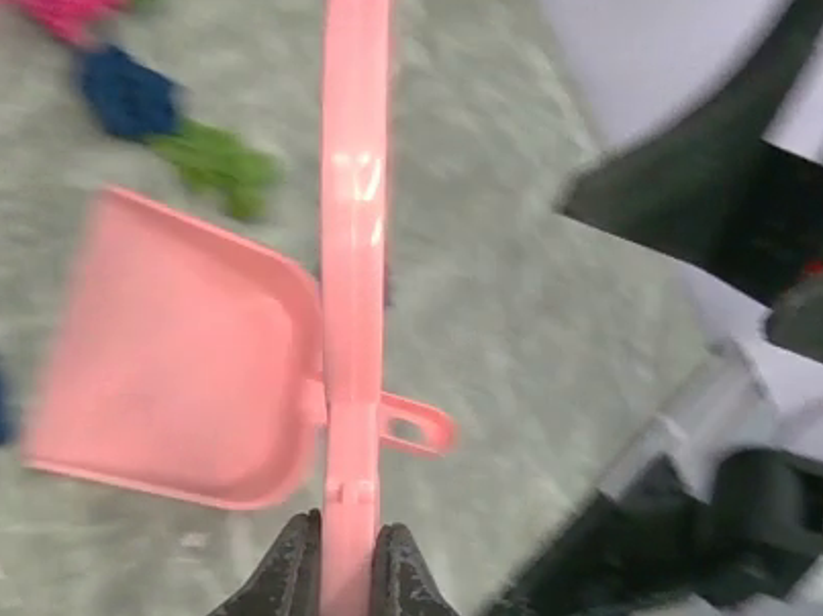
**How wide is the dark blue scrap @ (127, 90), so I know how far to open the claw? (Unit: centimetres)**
4

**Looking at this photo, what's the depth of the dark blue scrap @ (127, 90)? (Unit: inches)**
17

